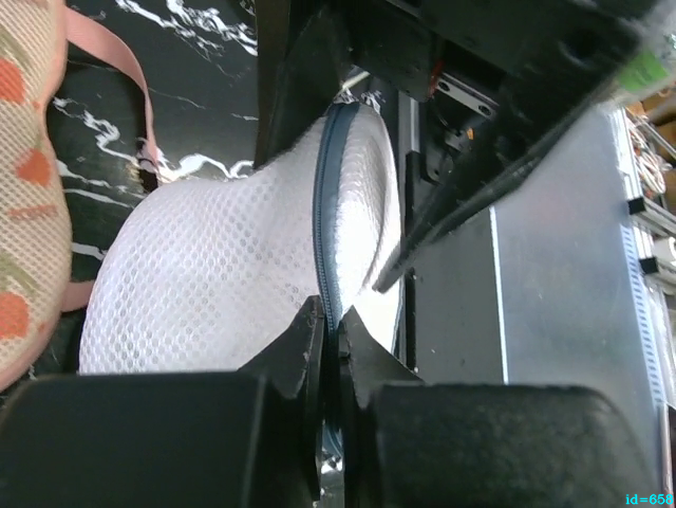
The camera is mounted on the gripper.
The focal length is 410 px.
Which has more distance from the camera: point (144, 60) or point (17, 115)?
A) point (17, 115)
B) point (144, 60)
B)
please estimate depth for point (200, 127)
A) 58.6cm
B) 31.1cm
B)
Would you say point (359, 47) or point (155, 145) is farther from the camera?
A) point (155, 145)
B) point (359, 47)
A)
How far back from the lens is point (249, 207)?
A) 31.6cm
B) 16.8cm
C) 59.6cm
B)
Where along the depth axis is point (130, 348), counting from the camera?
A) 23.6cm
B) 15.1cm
B)
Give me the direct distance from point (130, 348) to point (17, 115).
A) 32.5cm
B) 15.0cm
B)
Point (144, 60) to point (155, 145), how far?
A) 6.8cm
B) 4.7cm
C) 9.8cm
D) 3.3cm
A)
